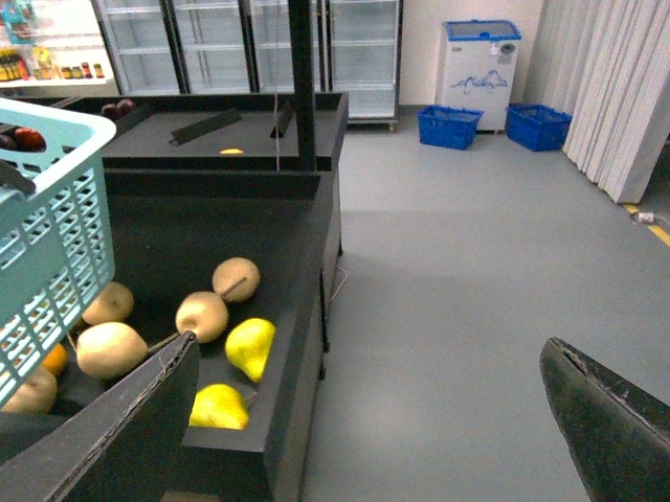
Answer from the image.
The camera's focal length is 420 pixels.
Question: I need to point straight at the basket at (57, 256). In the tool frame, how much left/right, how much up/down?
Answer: 26.3 cm to the left, 12.0 cm down

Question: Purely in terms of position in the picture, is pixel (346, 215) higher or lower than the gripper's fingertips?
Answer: Higher

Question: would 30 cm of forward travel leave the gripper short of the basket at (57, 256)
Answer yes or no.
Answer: No

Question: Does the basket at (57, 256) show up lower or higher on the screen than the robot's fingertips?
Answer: Higher

